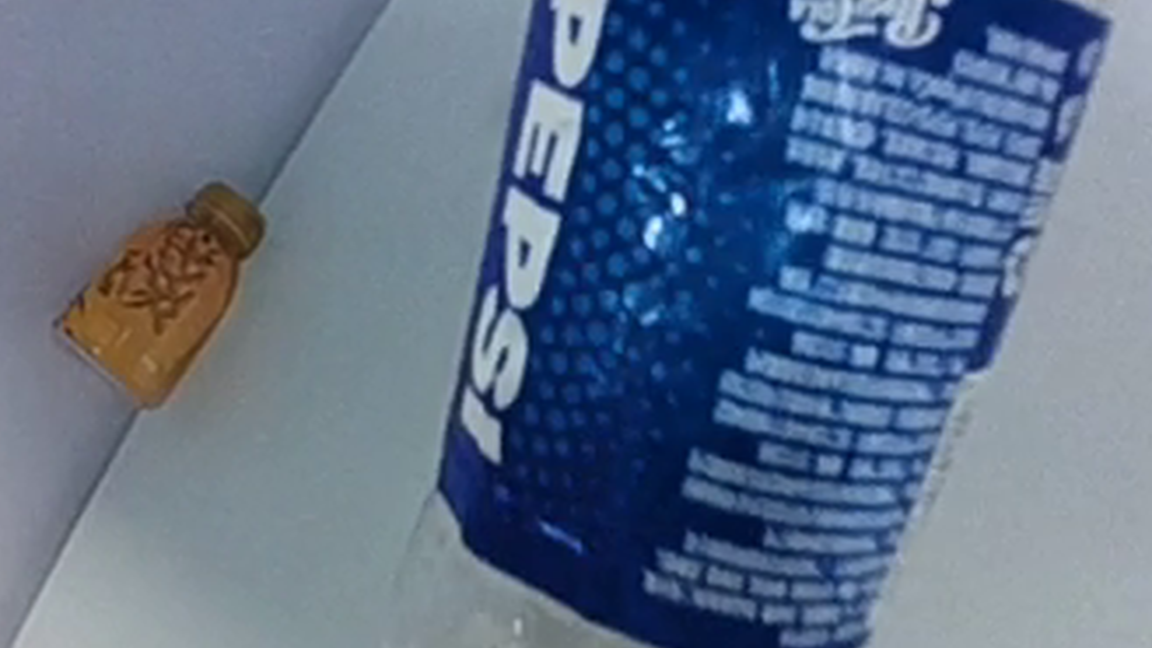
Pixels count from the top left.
From this photo, how wide is the small orange bottle (inches)? Digits only. 2.3
Any idea how far the small orange bottle at x=152, y=309 is from the cap at x=215, y=204 (inches)? Digits only. 2.7
